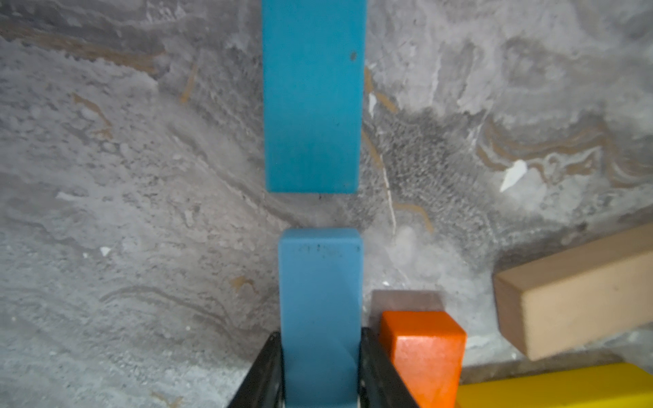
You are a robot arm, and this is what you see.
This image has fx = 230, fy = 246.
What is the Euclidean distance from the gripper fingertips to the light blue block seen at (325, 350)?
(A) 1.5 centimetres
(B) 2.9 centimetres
A

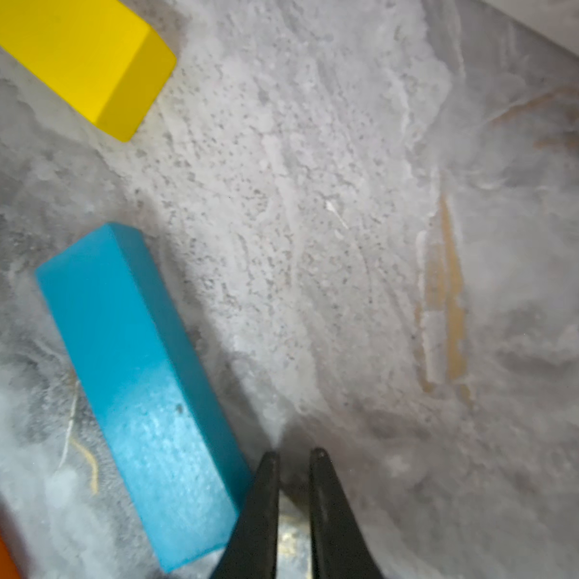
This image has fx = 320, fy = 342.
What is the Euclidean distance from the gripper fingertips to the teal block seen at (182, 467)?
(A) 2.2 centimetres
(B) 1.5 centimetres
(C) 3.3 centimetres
C

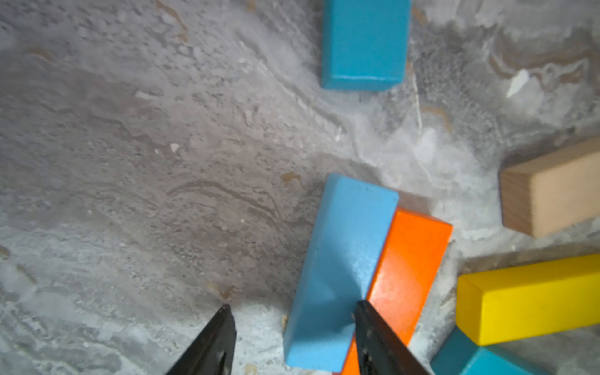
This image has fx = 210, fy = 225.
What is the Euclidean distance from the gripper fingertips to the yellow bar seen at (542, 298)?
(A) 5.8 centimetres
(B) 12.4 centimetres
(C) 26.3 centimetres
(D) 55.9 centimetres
B

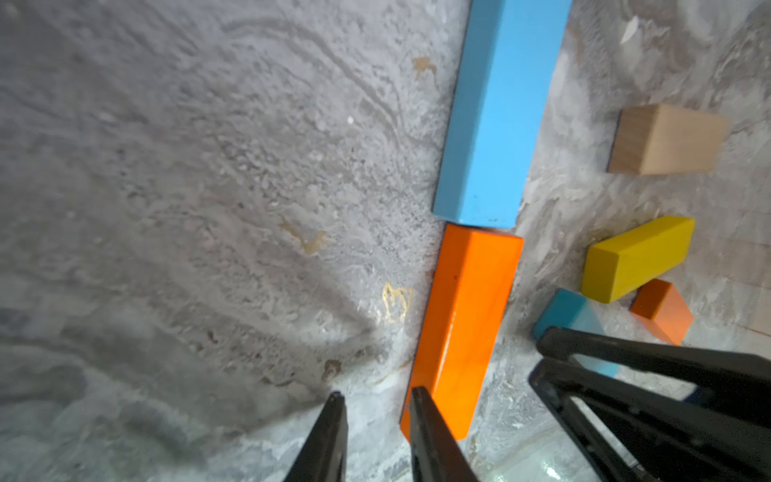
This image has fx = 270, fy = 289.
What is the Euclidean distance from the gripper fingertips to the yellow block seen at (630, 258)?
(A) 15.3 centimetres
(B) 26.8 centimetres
A

